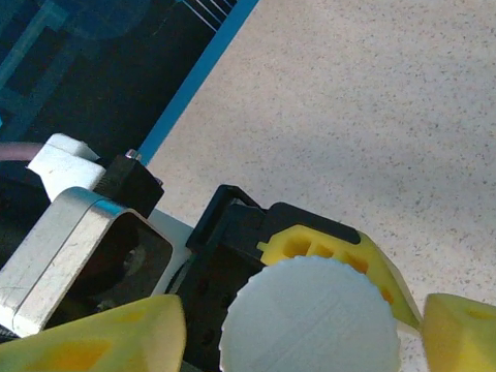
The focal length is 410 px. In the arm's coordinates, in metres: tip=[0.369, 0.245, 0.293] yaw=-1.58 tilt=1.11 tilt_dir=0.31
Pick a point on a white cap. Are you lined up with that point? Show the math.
White cap: pixel (310, 331)
Spot straight below the gripper: (302, 314)
Error right in the image ≈ 0.001 m
Error up in the image ≈ -0.004 m
Image right, in the arm's axes = (cos(yaw), sin(yaw)) = (cos(-1.58), sin(-1.58)) = (-0.009, -1.000)
Image up, in the arm's axes = (-sin(yaw), cos(yaw)) = (1.000, -0.009)
Move = error right × image right + error up × image up = 0.001 × (-0.009, -1.000) + (-0.004) × (1.000, -0.009) = (-0.004, -0.001) m
Target = tip + move = (0.369, 0.245) + (-0.004, -0.001) = (0.365, 0.244) m
Length of the move = √((-0.004)² + (-0.001)²) = 0.004 m
Lined up (within 0.02 m)? 0.004 < 0.02, so yes
